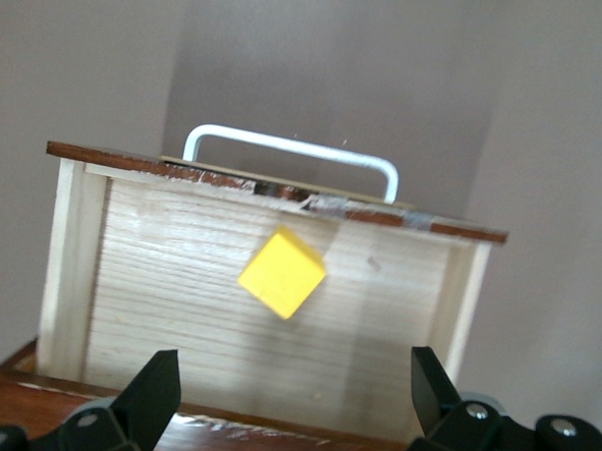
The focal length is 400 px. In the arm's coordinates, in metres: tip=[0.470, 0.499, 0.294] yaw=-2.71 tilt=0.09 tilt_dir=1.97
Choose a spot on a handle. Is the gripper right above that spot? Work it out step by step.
Handle: at (378, 164)
Spot straight below the gripper: (305, 253)
Error right in the image ≈ 0.057 m
Error up in the image ≈ 0.065 m
Image right, in the arm's axes = (cos(yaw), sin(yaw)) = (cos(-2.71), sin(-2.71)) = (-0.908, -0.418)
Image up, in the arm's axes = (-sin(yaw), cos(yaw)) = (0.418, -0.908)
Move = error right * image right + error up * image up = 0.057 * (-0.908, -0.418) + 0.065 * (0.418, -0.908) = (-0.025, -0.083) m
New position = tip + move = (0.470, 0.499) + (-0.025, -0.083) = (0.445, 0.416) m
Length of the move = sqrt((-0.025)^2 + (-0.083)^2) = 0.087 m
Lined up (within 0.02 m)? 0.087 >= 0.02, so no
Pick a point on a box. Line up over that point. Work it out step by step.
Box: at (154, 236)
Spot straight below the gripper: (305, 253)
Error right in the image ≈ -0.131 m
Error up in the image ≈ 0.004 m
Image right, in the arm's axes = (cos(yaw), sin(yaw)) = (cos(-2.71), sin(-2.71)) = (-0.908, -0.418)
Image up, in the arm's axes = (-sin(yaw), cos(yaw)) = (0.418, -0.908)
Move = error right * image right + error up * image up = -0.131 * (-0.908, -0.418) + 0.004 * (0.418, -0.908) = (0.121, 0.051) m
New position = tip + move = (0.470, 0.499) + (0.121, 0.051) = (0.591, 0.550) m
Length of the move = sqrt(0.121^2 + 0.051^2) = 0.131 m
Already lined up (within 0.02 m)? 0.131 >= 0.02, so no
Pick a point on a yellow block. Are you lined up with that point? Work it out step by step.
Yellow block: at (285, 271)
Spot straight below the gripper: (305, 253)
Error right in the image ≈ -0.016 m
Error up in the image ≈ -0.013 m
Image right, in the arm's axes = (cos(yaw), sin(yaw)) = (cos(-2.71), sin(-2.71)) = (-0.908, -0.418)
Image up, in the arm's axes = (-sin(yaw), cos(yaw)) = (0.418, -0.908)
Move = error right * image right + error up * image up = -0.016 * (-0.908, -0.418) + (-0.013) * (0.418, -0.908) = (0.009, 0.018) m
New position = tip + move = (0.470, 0.499) + (0.009, 0.018) = (0.479, 0.517) m
Length of the move = sqrt(0.009^2 + 0.018^2) = 0.02012 m
Lined up (within 0.02 m)? 0.02012 >= 0.02, so no
